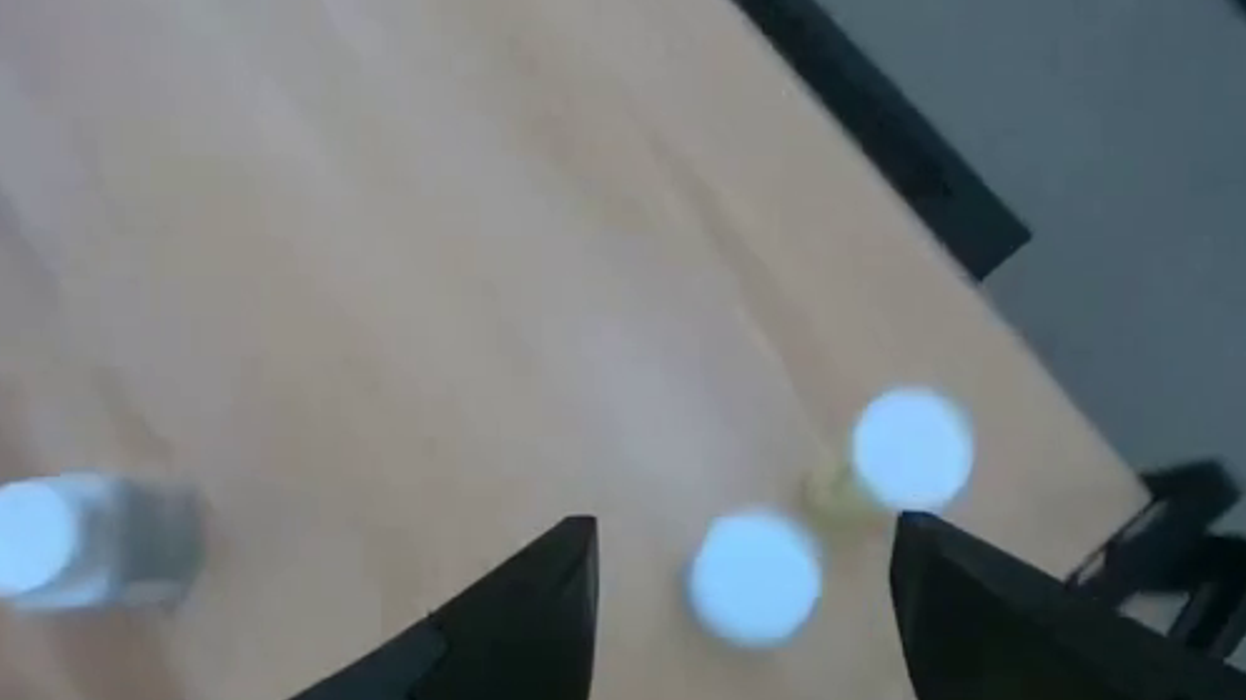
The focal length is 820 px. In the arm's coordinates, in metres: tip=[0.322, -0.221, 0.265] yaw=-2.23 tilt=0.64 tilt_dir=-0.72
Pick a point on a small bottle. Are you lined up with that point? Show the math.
Small bottle: pixel (73, 543)
Spot straight below the gripper: (700, 599)
Gap right in the image ≈ -0.209 m
Gap up in the image ≈ 0.022 m
Image right, in the arm's axes = (cos(yaw), sin(yaw)) = (cos(-2.23), sin(-2.23)) = (-0.612, -0.790)
Image up, in the arm's axes = (-sin(yaw), cos(yaw)) = (0.790, -0.612)
Move = gap right · image right + gap up · image up = -0.209 · (-0.612, -0.790) + 0.022 · (0.790, -0.612) = (0.145, 0.152) m
Goal = tip + move = (0.322, -0.221) + (0.145, 0.152) = (0.467, -0.069) m
Length of the move = √(0.145² + 0.152²) = 0.210 m
Lined up (within 0.02 m)? 0.210 ≥ 0.02, so no
